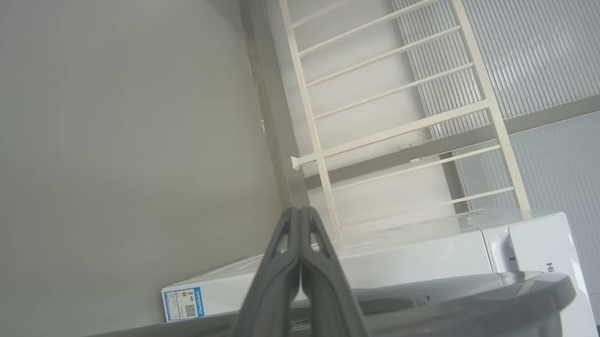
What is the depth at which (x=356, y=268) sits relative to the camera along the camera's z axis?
1.591 ft

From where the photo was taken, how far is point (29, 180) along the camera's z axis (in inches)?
18.54

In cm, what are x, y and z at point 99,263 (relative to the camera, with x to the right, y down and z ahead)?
(-38.6, 18.4, 54.2)

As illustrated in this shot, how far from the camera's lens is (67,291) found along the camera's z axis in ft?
1.572

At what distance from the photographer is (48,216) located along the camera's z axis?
1.585 feet

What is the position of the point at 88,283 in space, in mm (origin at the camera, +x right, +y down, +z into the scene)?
(-386, 212, 513)

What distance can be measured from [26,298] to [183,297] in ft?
0.856

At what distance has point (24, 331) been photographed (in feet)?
1.336

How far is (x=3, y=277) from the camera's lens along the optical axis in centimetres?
40.3

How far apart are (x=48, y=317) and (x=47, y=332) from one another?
22 millimetres

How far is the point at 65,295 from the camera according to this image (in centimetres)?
47.3

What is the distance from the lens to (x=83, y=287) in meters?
0.504

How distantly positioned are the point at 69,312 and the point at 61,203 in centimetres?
18.9

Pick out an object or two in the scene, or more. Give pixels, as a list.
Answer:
- white railing (388, 78)
